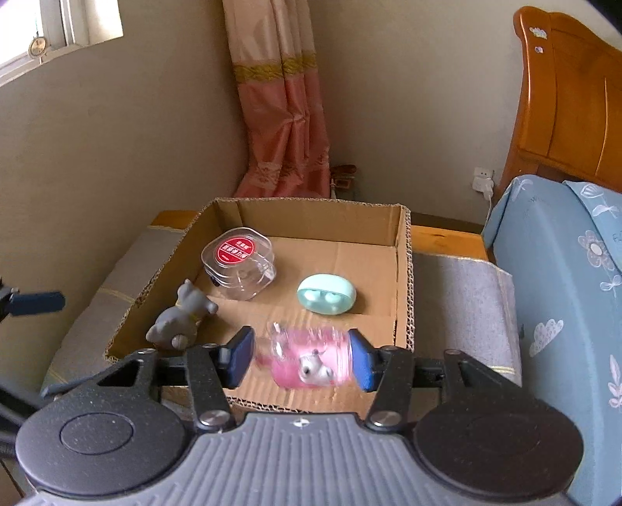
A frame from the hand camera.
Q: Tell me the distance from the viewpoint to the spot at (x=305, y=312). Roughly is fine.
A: 0.30 m
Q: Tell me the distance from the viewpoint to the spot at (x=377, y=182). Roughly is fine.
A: 1.13 m
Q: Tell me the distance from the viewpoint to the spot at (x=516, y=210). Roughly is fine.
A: 0.70 m
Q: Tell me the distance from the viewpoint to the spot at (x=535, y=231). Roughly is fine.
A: 0.58 m
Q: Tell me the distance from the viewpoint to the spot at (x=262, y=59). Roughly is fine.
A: 0.59 m
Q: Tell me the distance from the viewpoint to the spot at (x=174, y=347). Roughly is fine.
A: 0.25 m
